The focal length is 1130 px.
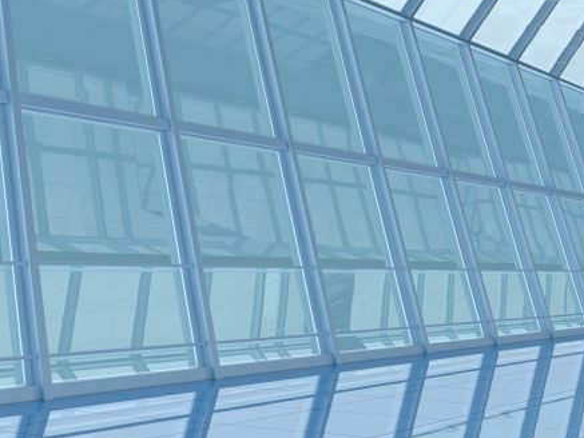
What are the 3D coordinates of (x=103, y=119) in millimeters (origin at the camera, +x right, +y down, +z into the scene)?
(-1671, -893, 10296)

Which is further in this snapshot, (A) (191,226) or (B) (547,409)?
(A) (191,226)

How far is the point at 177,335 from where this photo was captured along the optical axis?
4571 cm

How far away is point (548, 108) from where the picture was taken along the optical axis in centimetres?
3994

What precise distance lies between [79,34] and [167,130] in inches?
1643

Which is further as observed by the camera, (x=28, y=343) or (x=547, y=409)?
(x=28, y=343)

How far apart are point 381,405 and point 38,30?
153ft

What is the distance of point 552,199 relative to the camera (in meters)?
19.3

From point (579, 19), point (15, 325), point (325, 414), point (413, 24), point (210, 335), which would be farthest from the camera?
point (15, 325)

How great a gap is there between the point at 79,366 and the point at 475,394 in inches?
1626

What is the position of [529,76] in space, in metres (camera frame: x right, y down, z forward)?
(8.54, -4.99, 40.43)

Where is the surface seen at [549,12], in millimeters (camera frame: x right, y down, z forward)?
(3078, -2406, 13256)

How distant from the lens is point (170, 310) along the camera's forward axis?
151 ft

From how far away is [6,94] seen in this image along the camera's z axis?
30.6 feet

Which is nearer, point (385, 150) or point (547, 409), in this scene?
point (547, 409)

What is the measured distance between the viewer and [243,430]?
722 centimetres

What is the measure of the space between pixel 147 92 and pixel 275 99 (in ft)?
119

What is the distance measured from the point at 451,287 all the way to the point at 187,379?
2703 centimetres

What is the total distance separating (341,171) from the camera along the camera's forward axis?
40.6 meters

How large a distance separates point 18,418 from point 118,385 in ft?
5.96

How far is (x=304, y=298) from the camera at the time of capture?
1612 inches

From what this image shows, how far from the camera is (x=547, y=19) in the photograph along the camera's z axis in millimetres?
13841

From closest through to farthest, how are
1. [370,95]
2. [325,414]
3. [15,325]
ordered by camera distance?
[325,414], [370,95], [15,325]
